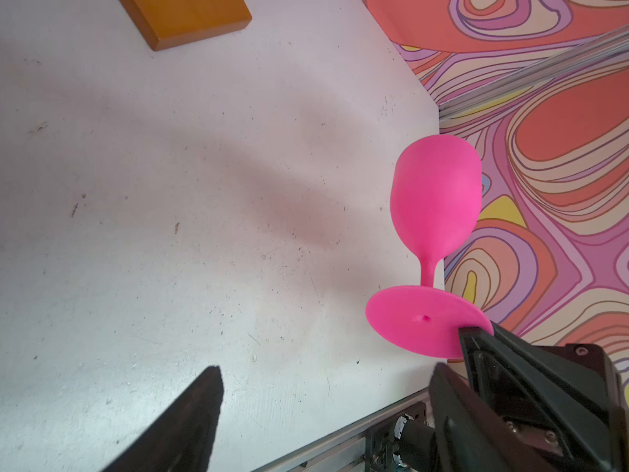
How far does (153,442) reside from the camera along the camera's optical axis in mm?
64

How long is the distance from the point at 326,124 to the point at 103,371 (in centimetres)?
36.7

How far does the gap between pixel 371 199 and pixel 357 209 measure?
0.160 ft

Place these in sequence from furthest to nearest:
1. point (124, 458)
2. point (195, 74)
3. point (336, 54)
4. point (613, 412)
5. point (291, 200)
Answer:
point (336, 54) > point (291, 200) > point (195, 74) > point (613, 412) > point (124, 458)

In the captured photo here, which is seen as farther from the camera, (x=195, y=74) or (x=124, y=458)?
(x=195, y=74)

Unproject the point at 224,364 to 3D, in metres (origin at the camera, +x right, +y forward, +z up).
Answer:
(-0.087, 0.263, -0.117)

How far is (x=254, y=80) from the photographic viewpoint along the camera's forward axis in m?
0.316

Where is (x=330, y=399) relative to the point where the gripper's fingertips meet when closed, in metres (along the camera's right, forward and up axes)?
(0.020, 0.264, -0.156)

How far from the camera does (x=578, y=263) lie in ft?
1.801

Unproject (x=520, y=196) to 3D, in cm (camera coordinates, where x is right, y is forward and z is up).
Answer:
(52.0, 64.8, 9.3)

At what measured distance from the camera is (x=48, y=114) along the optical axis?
0.623 ft

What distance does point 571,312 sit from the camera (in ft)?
1.783

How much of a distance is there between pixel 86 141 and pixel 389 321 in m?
0.255

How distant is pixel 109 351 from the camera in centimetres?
20.3

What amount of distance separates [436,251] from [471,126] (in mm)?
750

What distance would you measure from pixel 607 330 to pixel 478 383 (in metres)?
0.584

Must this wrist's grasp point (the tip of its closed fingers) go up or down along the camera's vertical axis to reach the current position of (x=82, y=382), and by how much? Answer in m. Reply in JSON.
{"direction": "down", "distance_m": 0.046}

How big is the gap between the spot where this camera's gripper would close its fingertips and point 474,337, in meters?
0.106

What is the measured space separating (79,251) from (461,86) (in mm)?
907

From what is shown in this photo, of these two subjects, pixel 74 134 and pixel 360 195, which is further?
pixel 360 195

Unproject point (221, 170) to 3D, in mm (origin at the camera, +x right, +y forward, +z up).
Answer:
(-96, 277, 64)

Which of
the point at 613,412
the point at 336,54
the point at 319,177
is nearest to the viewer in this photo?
the point at 613,412

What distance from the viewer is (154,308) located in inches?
8.87

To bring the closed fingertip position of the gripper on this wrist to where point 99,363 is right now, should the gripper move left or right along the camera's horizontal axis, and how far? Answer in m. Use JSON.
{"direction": "left", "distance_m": 0.159}

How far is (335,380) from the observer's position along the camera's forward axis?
0.370m

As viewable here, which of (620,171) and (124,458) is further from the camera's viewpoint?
(620,171)

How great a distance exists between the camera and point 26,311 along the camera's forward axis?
176 millimetres
